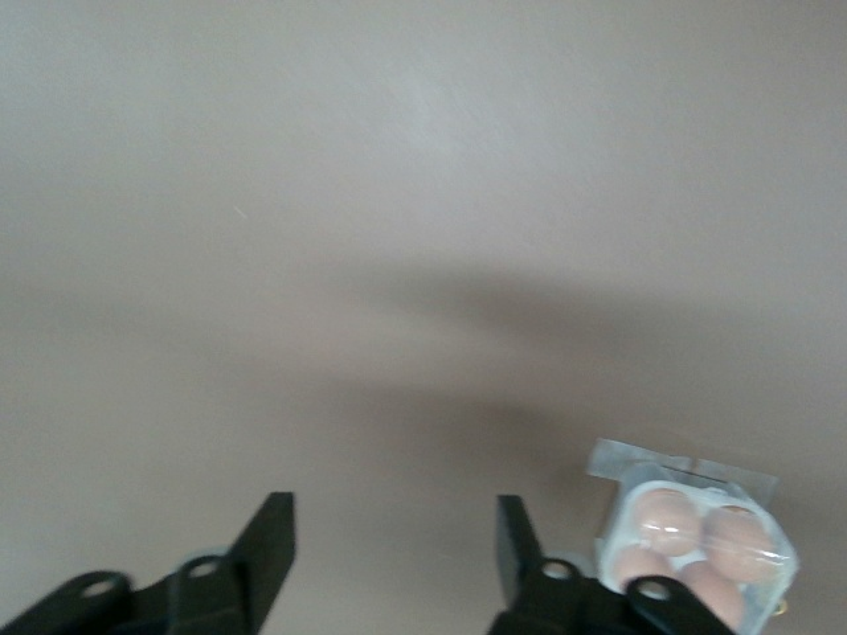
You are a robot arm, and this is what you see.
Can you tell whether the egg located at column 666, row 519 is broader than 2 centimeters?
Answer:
yes
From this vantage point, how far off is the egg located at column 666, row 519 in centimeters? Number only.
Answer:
33.0
